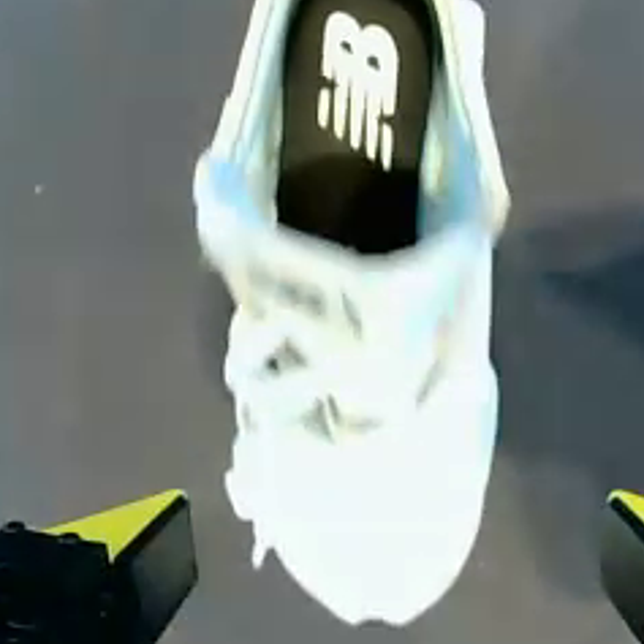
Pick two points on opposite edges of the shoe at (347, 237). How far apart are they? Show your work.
Physical size ~ 8.1 cm
Endpoints: (199, 237), (493, 237)
Apparent size = 493 - 199 = 294 px
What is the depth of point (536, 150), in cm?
25.2
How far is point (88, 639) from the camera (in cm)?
6.2
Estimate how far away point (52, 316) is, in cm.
26.0
